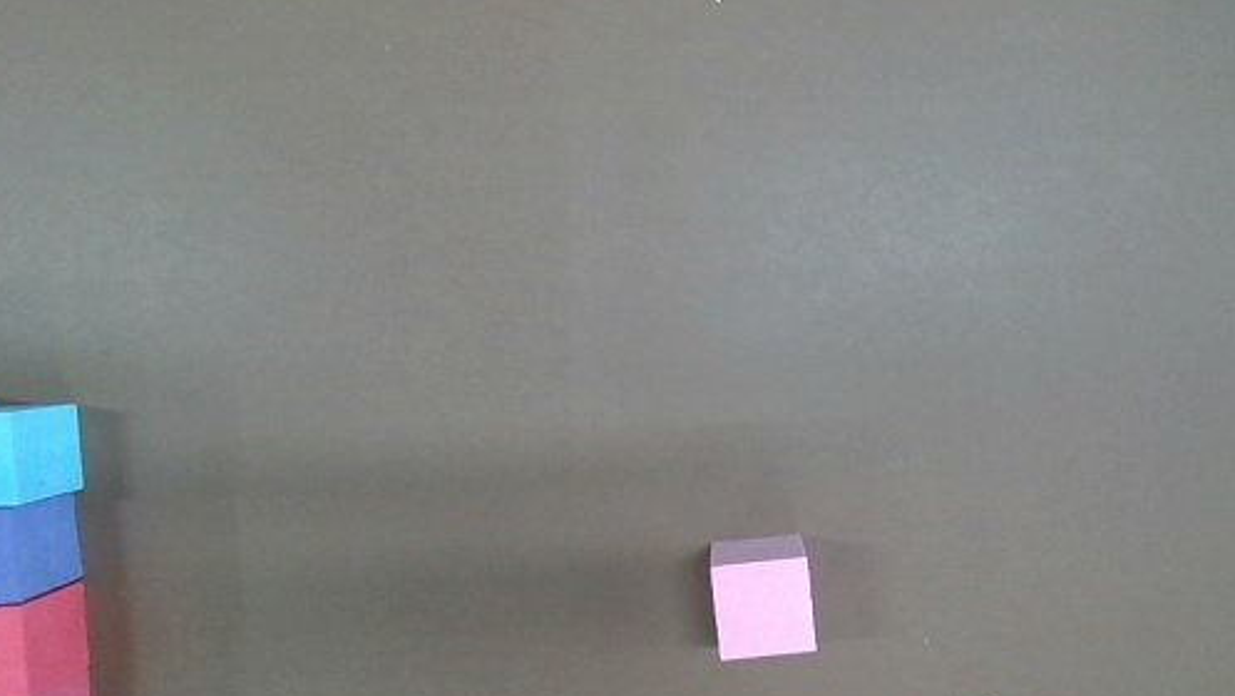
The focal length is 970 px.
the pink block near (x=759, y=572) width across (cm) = 6.1
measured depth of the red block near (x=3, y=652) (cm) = 59.8
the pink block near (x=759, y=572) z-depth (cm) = 59.4
